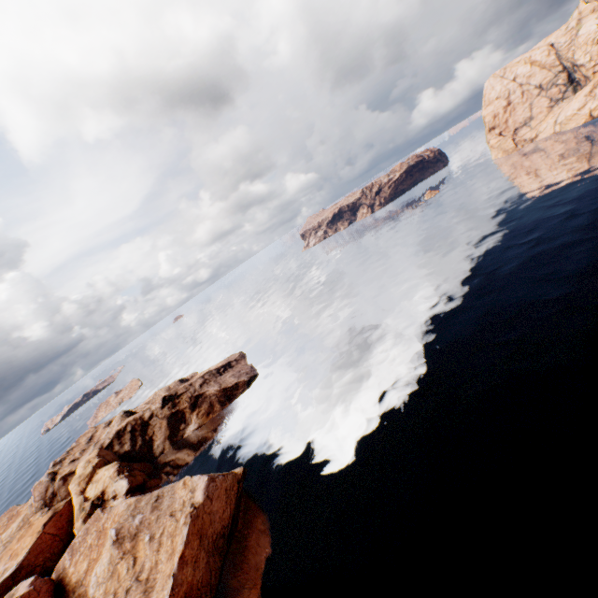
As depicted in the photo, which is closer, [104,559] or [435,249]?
[104,559]

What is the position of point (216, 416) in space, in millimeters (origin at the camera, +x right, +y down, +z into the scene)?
(-18789, 26644, 67938)

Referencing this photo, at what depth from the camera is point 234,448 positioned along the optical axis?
53125 millimetres

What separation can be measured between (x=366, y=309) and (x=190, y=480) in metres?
48.1

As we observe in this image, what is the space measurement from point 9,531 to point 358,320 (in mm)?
87049

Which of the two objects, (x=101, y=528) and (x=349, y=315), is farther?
(x=349, y=315)

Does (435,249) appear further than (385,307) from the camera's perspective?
Yes

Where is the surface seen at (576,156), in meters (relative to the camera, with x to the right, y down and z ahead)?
(70.08, -35.92, 75.38)

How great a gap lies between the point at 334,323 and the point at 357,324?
27.5 ft

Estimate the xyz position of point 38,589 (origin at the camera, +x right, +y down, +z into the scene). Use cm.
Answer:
(-3302, 3681, 3794)

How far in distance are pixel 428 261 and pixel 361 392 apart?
139 ft

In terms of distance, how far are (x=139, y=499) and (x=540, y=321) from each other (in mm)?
58082

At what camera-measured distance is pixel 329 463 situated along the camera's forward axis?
38156mm

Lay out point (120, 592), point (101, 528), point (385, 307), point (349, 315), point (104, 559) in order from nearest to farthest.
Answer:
point (120, 592)
point (104, 559)
point (101, 528)
point (385, 307)
point (349, 315)

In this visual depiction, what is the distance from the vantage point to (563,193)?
6291 cm

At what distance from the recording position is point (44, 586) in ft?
127

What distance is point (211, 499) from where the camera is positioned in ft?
117

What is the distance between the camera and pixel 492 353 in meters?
38.1

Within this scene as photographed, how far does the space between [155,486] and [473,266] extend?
244ft

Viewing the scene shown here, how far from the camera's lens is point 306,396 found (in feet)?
177

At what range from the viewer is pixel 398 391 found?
4184cm

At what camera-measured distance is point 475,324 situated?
44531 millimetres

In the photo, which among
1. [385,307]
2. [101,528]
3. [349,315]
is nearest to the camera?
[101,528]
